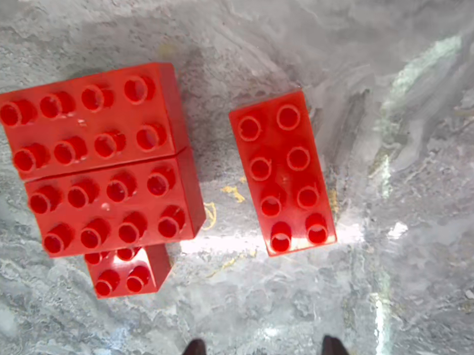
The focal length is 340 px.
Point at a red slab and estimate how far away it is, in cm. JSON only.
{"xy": [133, 205], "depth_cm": 13.3}
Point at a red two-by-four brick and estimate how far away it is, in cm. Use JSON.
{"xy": [272, 125], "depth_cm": 13.9}
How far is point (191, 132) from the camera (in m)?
0.163
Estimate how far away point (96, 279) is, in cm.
16.1
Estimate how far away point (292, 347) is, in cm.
18.8
